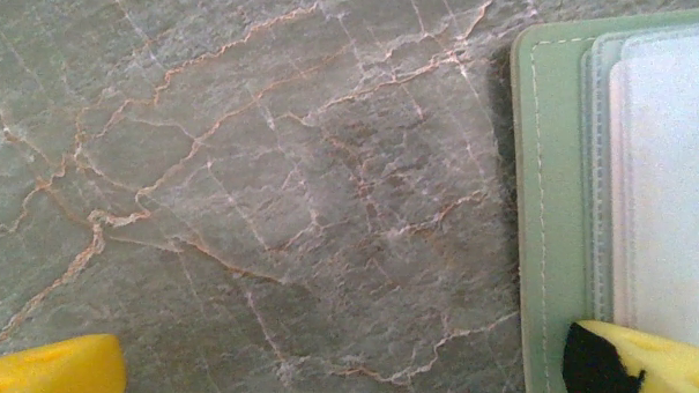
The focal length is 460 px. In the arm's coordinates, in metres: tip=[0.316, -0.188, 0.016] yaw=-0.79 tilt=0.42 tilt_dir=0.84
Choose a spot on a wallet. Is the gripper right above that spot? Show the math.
Wallet: pixel (611, 94)
Where the gripper would land: (342, 333)
Gap right in the image: about 0.054 m
Gap up in the image: about 0.050 m
Image right, in the arm's axes = (cos(yaw), sin(yaw)) = (cos(-0.79), sin(-0.79)) = (0.704, -0.710)
Image up, in the arm's axes = (-sin(yaw), cos(yaw)) = (0.710, 0.704)
Move = gap right * image right + gap up * image up = 0.054 * (0.704, -0.710) + 0.050 * (0.710, 0.704) = (0.074, -0.003) m
Goal = tip + move = (0.316, -0.188) + (0.074, -0.003) = (0.390, -0.191) m
Distance to move = sqrt(0.074^2 + (-0.003)^2) = 0.074 m
Lined up (within 0.02 m)? 0.074 >= 0.02, so no
